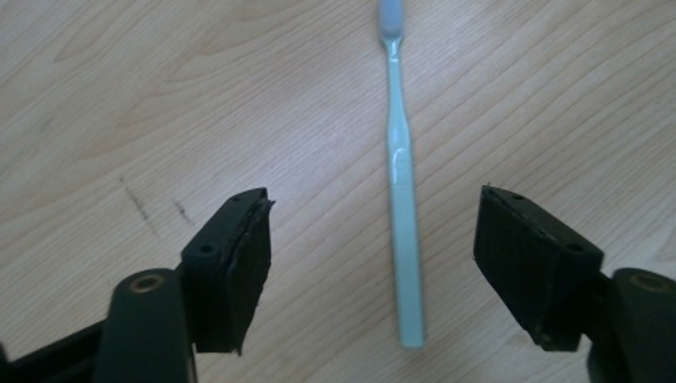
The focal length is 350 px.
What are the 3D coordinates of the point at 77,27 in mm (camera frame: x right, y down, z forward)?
(-154, -96, 202)

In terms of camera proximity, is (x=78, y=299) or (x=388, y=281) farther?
(x=78, y=299)

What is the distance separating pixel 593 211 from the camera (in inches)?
6.80

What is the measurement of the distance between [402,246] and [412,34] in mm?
111

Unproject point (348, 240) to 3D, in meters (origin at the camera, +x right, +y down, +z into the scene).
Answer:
(0.005, 0.026, 0.187)

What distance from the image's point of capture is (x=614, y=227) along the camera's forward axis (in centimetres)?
17.2

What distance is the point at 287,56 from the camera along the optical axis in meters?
0.19

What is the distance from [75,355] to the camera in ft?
0.20

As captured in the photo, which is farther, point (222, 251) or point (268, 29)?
point (268, 29)

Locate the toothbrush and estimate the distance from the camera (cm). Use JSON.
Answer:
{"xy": [402, 192], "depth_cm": 17.8}

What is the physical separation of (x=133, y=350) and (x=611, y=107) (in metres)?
0.22

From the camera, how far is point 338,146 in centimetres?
18.7

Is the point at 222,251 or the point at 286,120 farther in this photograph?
the point at 286,120

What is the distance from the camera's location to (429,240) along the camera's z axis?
182mm

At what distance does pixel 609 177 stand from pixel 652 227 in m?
0.03

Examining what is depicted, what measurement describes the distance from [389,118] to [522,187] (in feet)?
0.25

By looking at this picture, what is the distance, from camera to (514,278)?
0.08m

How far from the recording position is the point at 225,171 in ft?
0.64
